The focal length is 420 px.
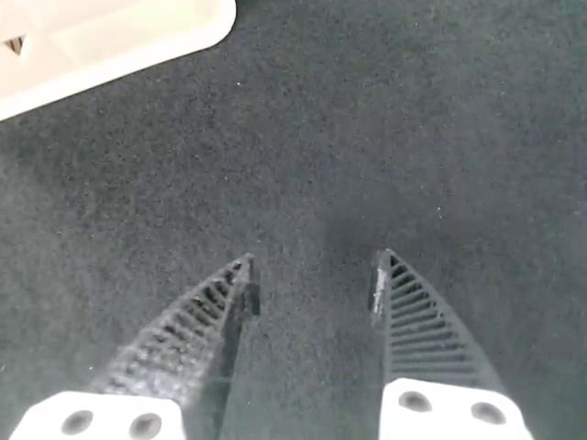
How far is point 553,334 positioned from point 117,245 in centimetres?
17.2

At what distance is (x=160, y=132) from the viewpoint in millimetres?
181

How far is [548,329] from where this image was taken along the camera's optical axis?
15.5 centimetres

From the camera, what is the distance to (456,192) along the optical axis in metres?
0.167

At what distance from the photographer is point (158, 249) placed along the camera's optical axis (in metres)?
0.170

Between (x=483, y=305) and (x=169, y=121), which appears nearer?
(x=483, y=305)

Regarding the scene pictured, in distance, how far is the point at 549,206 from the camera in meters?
0.164

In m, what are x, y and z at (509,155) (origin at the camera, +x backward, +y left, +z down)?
(-0.168, -0.089, -0.024)

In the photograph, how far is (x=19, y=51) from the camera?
162mm

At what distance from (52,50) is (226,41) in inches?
2.76

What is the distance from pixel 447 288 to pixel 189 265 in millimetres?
101

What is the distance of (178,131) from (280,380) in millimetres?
111

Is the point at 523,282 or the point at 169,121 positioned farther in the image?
the point at 169,121

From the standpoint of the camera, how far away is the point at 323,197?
0.170 meters

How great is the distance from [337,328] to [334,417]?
0.104 ft

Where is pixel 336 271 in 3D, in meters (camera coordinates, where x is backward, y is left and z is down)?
(-0.164, -0.019, 0.022)

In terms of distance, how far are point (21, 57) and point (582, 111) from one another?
22.6cm

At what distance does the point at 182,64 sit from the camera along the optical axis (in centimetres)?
18.6

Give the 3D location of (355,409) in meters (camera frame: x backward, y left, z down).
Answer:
(-0.154, -0.025, 0.072)

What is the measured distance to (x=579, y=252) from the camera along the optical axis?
16.0cm
